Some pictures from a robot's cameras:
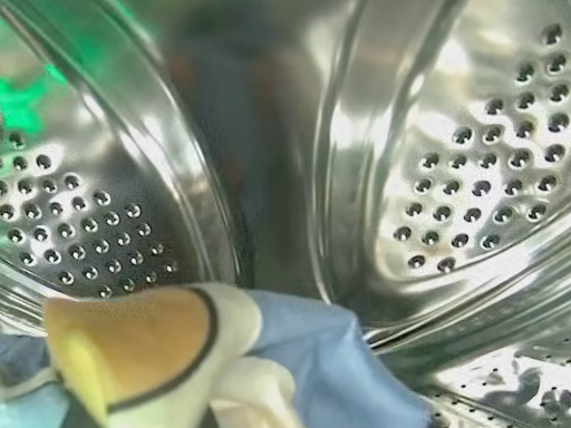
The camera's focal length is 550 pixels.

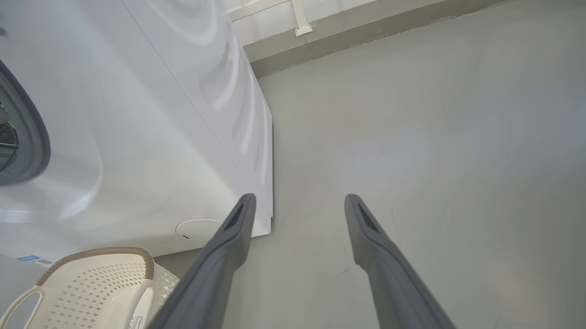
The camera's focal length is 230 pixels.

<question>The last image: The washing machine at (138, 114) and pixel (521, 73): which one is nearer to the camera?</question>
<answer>washing machine at (138, 114)</answer>
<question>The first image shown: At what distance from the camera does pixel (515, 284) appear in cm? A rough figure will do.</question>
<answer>33</answer>
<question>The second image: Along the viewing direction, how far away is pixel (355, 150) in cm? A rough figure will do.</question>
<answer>52</answer>
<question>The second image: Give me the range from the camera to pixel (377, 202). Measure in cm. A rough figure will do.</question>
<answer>42</answer>
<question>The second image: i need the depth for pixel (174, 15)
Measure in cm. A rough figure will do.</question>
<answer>27</answer>
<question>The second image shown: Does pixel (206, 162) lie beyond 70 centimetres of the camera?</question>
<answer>no</answer>
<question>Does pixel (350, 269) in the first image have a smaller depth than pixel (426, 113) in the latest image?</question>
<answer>yes</answer>
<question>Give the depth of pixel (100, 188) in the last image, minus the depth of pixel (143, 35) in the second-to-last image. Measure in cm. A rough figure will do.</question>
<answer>4</answer>
